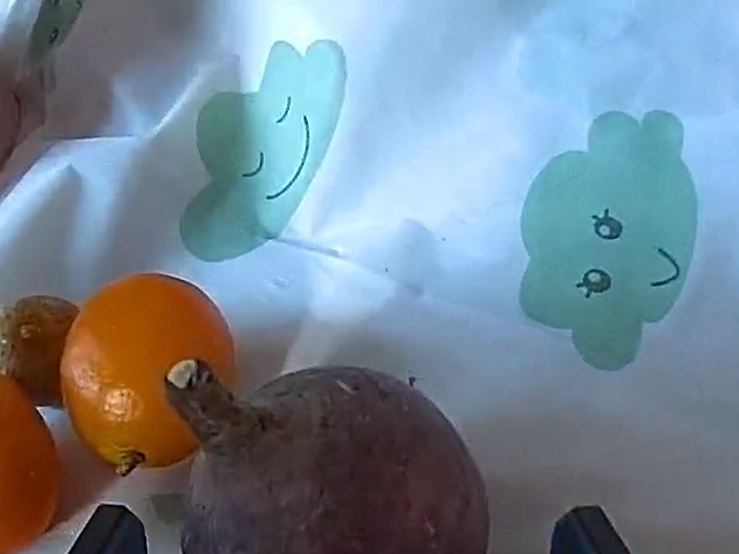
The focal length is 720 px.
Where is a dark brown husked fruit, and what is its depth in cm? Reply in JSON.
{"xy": [333, 545], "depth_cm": 9.1}
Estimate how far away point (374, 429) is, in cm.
9.9
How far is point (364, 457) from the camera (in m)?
0.096
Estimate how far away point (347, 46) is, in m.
0.180
